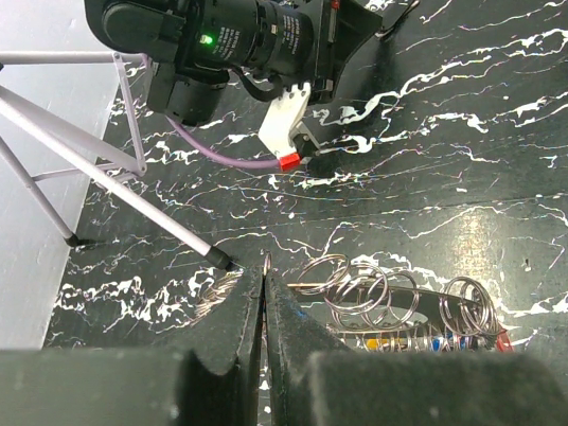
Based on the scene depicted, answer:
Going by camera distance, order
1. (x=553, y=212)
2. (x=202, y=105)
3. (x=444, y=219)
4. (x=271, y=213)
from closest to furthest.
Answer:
(x=553, y=212), (x=444, y=219), (x=202, y=105), (x=271, y=213)

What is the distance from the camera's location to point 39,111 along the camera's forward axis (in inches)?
18.10

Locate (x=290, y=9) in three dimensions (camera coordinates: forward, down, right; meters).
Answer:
(0.369, -0.179, 0.006)

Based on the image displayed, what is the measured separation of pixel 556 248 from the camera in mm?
291

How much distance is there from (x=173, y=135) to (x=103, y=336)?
0.999 feet

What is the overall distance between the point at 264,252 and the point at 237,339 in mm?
354

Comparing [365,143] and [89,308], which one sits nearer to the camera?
[365,143]

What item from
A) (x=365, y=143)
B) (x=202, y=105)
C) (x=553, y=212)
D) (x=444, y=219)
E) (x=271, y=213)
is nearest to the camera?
(x=553, y=212)

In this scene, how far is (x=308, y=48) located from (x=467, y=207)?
0.192 m

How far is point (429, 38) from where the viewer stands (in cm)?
41.9

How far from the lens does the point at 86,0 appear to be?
0.282 m

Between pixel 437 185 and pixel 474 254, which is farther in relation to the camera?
pixel 437 185

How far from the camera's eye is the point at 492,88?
1.189 feet

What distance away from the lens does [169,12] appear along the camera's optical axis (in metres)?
0.302

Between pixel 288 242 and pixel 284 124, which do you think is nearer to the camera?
pixel 284 124

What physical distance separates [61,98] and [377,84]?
563 mm

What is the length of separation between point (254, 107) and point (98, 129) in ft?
1.267

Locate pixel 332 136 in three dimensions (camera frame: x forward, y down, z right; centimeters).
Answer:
(44.5, -8.1, 5.1)

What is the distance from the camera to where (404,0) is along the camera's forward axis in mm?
457

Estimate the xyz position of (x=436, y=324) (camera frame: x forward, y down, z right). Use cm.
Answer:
(31.9, 8.6, 11.7)

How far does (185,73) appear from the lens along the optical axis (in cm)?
35.5

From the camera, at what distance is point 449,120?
37.4 cm

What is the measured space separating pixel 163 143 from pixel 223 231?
0.221m
